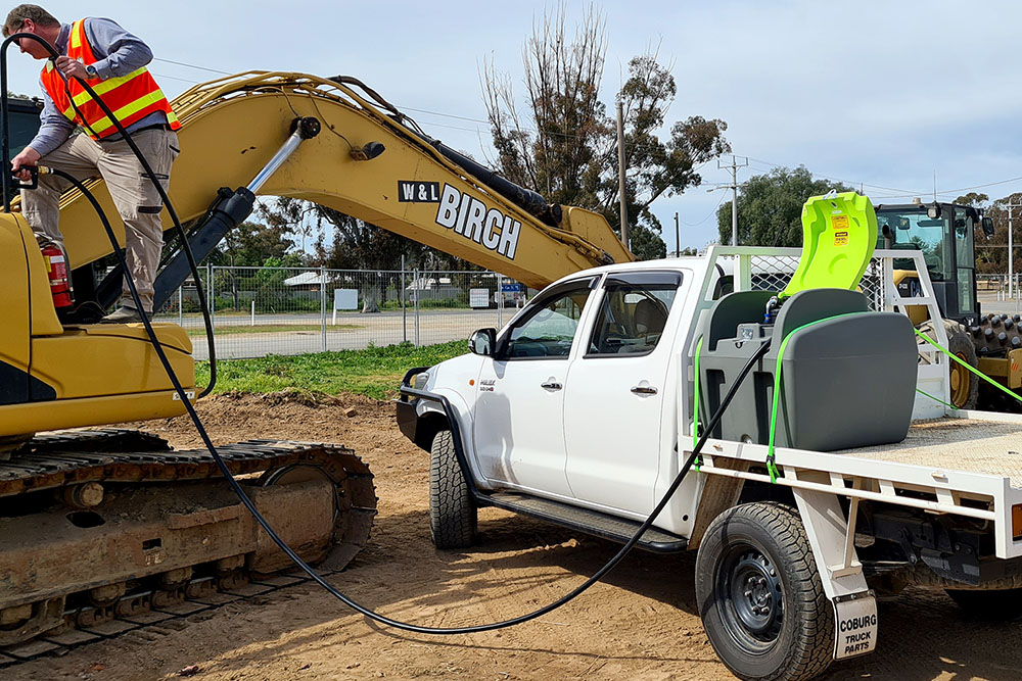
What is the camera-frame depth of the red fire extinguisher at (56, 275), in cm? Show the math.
Edges: (50, 242), (66, 308)
Real size across the line of sight: about 36.1 cm
Apparent size = sqrt((66 - 50)^2 + (308 - 242)^2) = 68 px
Focal length: about 960 px
Distance = focal length * real size / apparent size = 960 * 36.1 / 68 = 509.6 cm
